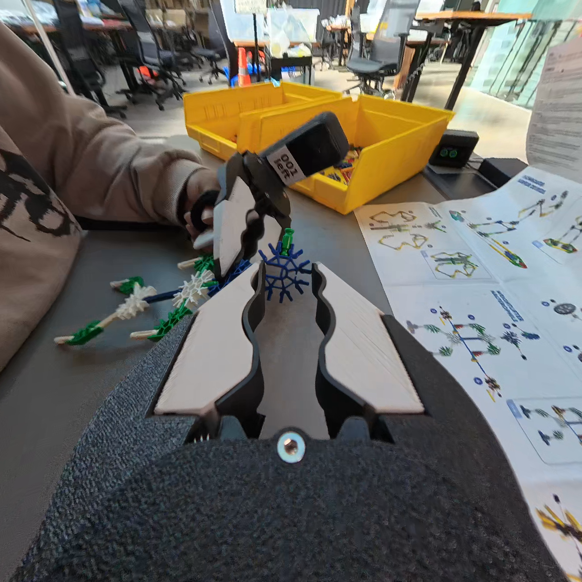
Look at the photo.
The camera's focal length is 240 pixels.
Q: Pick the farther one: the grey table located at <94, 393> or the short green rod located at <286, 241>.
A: grey table
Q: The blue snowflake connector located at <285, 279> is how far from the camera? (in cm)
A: 15.0
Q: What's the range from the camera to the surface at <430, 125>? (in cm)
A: 39.7
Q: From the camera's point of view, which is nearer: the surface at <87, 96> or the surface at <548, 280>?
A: surface at <548, 280>
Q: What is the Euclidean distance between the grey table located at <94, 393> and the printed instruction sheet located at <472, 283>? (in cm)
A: 40.4
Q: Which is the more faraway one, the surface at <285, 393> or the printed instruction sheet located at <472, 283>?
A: printed instruction sheet located at <472, 283>
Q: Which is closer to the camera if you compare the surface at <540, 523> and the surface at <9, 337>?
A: surface at <540, 523>
